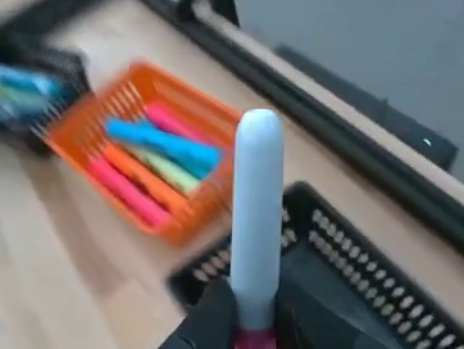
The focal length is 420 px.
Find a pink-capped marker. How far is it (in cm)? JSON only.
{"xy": [258, 141], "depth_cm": 8.5}
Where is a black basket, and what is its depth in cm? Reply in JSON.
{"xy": [30, 55], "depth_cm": 44.6}
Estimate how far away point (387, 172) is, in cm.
30.3
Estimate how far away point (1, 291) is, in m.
0.352
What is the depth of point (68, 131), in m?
0.359
